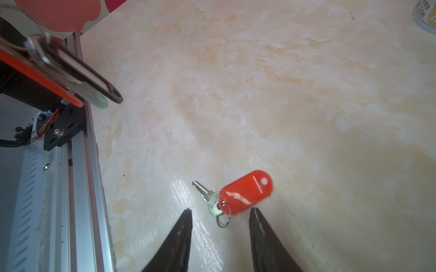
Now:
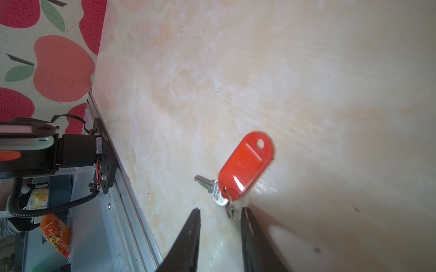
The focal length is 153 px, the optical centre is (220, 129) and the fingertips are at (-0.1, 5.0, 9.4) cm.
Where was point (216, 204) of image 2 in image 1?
[209, 212]
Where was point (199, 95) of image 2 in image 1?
[223, 121]
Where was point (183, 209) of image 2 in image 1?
[166, 205]
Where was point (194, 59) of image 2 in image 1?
[229, 93]
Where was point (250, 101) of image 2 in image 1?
[266, 149]
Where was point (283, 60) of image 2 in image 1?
[297, 137]
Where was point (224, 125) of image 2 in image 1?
[238, 154]
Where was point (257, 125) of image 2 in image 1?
[265, 167]
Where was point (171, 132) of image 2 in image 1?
[181, 133]
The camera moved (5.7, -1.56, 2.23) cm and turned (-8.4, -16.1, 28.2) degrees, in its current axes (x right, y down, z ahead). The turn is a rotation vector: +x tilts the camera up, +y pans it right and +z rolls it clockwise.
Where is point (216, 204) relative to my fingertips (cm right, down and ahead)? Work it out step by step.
Match in image 1: (209, 212)
Lens distortion: small
Without the rotation = (209, 212) rotated by (8.4, 16.1, -28.2) degrees = (285, 174)
Shift in x = 285 - 216 = 69 px
Pixels from centre = 285 - 220 = 65 px
Depth = (focal length * move right - pixels from centre * move ahead) / shift = (153 * 5.7 - 65 * 2.23) / 69 = (872.1 - 144.95) / 69 = 727.15 / 69 = 10.5 cm
Right of the camera ~ -0.2 cm
Down from the camera ~ 4.9 cm
Offset = (right, down, depth) - fingertips = (-0.2, 4.9, 10.5) - (-0.1, 5.0, 9.4) = (-0.1, -0.1, 1.1) cm
Would the fingertips close on that exact spot? maybe
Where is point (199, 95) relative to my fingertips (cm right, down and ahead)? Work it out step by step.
Match in image 1: (223, 121)
Lens distortion: small
Without the rotation = (223, 121) rotated by (8.4, 16.1, -28.2) degrees = (256, 87)
Shift in x = 256 - 199 = 57 px
Pixels from centre = 256 - 220 = 36 px
Depth = (focal length * move right - pixels from centre * move ahead) / shift = (153 * 5.7 - 36 * 2.23) / 57 = (872.1 - 80.28) / 57 = 791.82 / 57 = 13.9 cm
Right of the camera ~ -1.9 cm
Down from the camera ~ -2.9 cm
Offset = (right, down, depth) - fingertips = (-1.9, -2.9, 13.9) - (-0.1, 5.0, 9.4) = (-1.8, -7.9, 4.5) cm
Would the fingertips close on that exact spot? no
